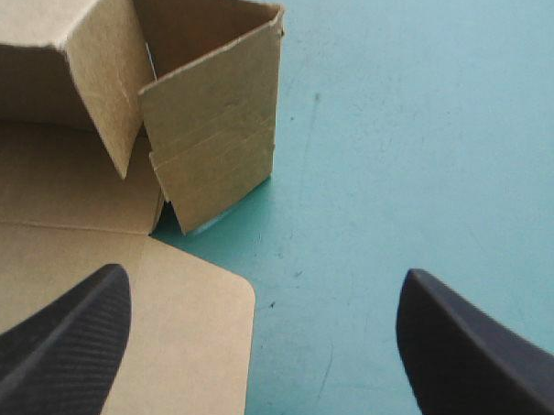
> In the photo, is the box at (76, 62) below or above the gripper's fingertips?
In the photo, the box at (76, 62) is above the gripper's fingertips.
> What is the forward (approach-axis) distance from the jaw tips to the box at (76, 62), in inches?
Approx. 5.9in.
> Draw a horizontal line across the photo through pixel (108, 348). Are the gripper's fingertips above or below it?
In the photo, the gripper's fingertips are above pixel (108, 348).
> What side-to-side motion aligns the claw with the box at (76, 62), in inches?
It's 4.0in left.
